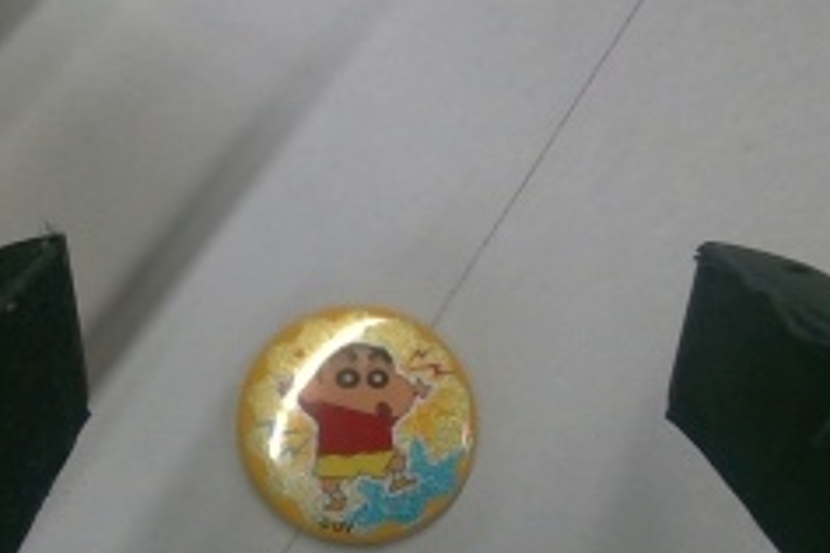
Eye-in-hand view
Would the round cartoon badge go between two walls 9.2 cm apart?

yes

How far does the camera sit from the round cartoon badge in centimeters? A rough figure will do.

14 cm

